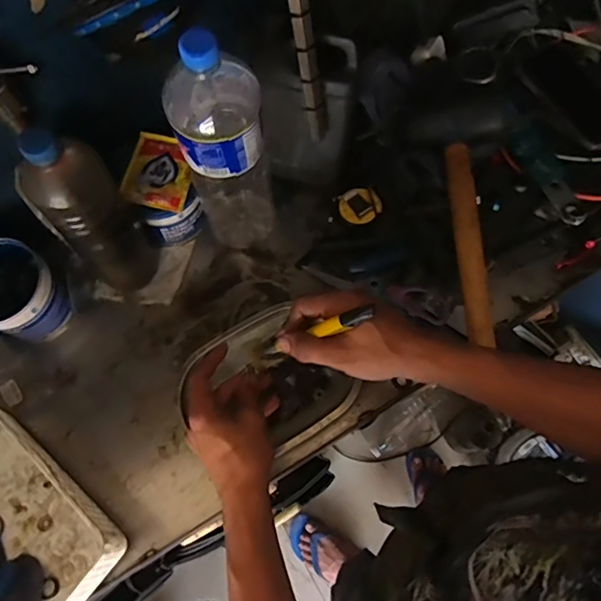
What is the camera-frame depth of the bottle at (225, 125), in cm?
54.6
